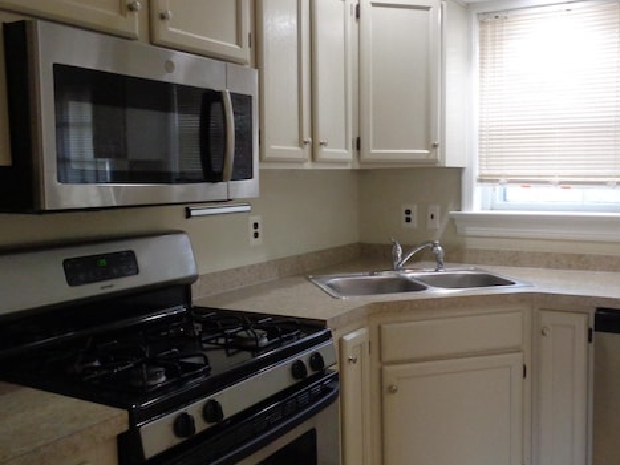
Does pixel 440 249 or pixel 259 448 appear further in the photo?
pixel 440 249

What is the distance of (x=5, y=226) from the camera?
5.32 ft

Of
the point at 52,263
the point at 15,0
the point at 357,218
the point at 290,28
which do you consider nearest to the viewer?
the point at 15,0

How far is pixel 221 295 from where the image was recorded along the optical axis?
226cm

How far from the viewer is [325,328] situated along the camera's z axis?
1.84 metres

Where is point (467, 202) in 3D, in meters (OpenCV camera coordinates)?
(0.76, -0.14, 2.91)

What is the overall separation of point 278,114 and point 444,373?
1.08 meters

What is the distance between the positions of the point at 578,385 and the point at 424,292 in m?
0.65

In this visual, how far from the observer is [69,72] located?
4.54 ft

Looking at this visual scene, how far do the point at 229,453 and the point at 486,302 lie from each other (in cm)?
115

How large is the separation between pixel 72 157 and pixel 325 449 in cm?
105

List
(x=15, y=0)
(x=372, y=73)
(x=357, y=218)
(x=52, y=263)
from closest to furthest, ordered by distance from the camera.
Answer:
(x=15, y=0), (x=52, y=263), (x=372, y=73), (x=357, y=218)

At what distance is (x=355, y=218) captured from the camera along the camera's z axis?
3.13 meters

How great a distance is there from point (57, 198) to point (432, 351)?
1346 millimetres

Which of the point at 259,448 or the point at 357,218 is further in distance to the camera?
the point at 357,218

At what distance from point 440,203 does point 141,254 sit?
1571mm

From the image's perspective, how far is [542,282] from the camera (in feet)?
7.73

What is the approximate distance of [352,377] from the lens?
2.00 m

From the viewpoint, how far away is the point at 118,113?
1.50 meters

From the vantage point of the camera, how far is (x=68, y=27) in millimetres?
1398

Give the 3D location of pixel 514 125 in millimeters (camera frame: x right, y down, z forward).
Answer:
(957, -501, 2826)

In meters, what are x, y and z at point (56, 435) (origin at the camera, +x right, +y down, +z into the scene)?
(-0.44, 0.35, 1.11)

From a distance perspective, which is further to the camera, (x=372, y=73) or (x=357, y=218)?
(x=357, y=218)
